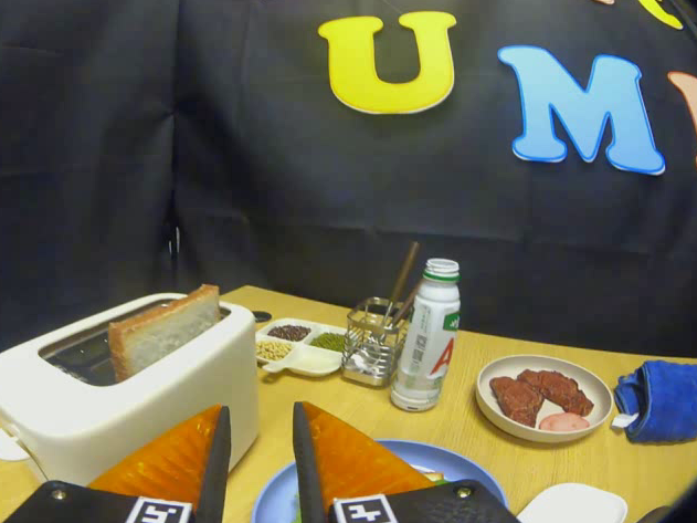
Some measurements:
Estimate how far the bowl at (544, 398) lies from the divided dish at (303, 346) in the physical scene. [inches]
=> 14.9 in
Tell me how far into the scene the white toaster at (117, 390) sits, measured from the camera. [inches]
=> 5.9 in
Distance from camera: which is greater, the light wooden table at (493, 451) or the divided dish at (303, 346)?
=> the divided dish
What's the distance to the bowl at (544, 398) from the camera position? [inches]
=> 14.5 in
Which is farther away in this picture, point (128, 399) or point (116, 345)?
=> point (116, 345)
